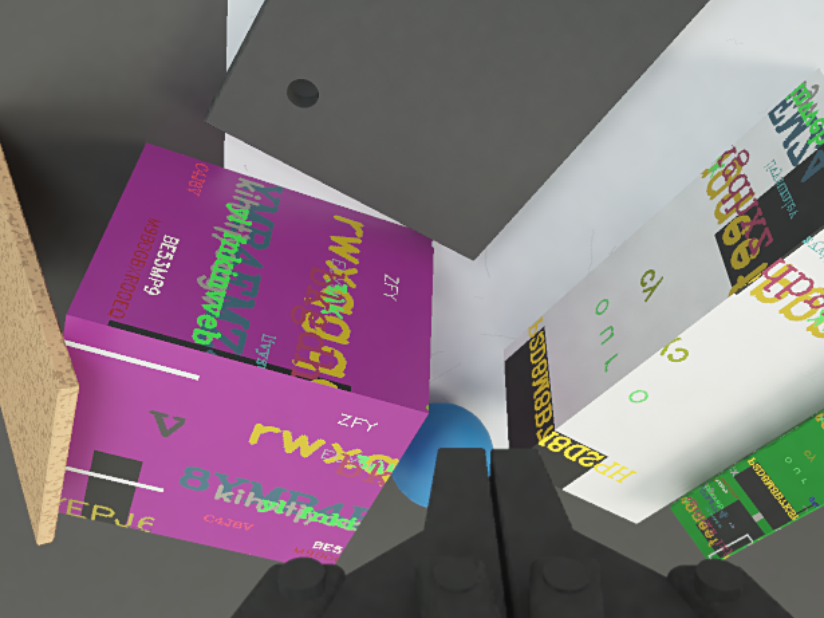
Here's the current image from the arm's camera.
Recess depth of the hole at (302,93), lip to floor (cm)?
0.6 cm.
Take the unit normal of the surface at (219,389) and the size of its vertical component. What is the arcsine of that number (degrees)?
90 deg.
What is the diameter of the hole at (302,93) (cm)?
0.9 cm.
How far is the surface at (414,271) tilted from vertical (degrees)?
0 deg.
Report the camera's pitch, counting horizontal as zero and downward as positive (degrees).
46 deg.
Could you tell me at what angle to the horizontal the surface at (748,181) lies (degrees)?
90 deg.
